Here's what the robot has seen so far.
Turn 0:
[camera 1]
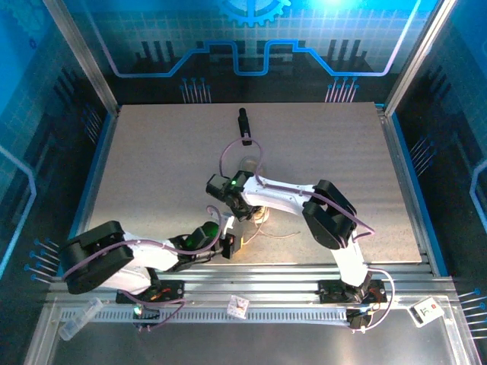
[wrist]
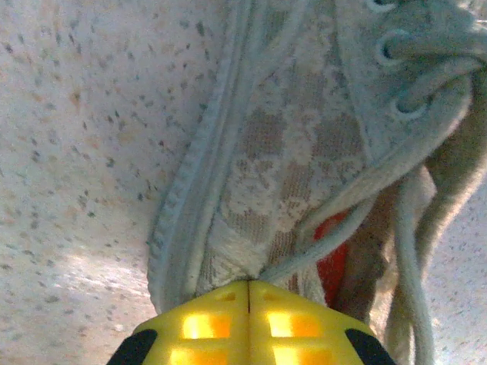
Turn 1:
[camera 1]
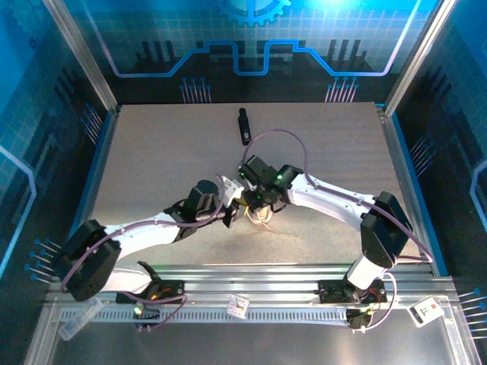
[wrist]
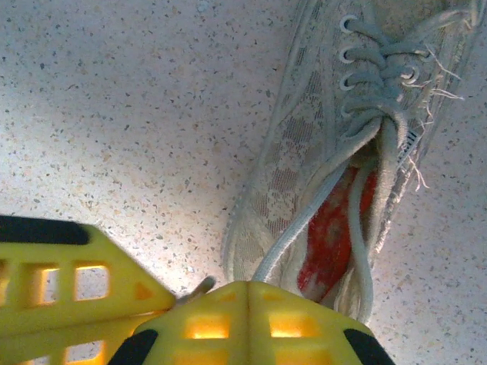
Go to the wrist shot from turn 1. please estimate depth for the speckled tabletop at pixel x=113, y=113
203mm

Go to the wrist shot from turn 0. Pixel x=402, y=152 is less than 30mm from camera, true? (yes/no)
No

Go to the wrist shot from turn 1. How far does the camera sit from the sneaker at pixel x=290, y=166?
140mm

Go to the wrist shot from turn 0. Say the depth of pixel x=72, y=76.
104mm

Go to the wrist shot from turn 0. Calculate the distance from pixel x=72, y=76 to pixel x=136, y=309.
96mm

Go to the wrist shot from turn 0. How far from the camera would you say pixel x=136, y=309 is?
129mm

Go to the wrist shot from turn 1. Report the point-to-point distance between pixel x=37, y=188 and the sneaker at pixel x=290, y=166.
179mm

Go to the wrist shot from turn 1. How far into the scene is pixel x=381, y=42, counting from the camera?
141mm

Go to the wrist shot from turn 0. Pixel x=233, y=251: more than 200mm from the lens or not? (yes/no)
No

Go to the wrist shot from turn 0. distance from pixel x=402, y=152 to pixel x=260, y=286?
52mm

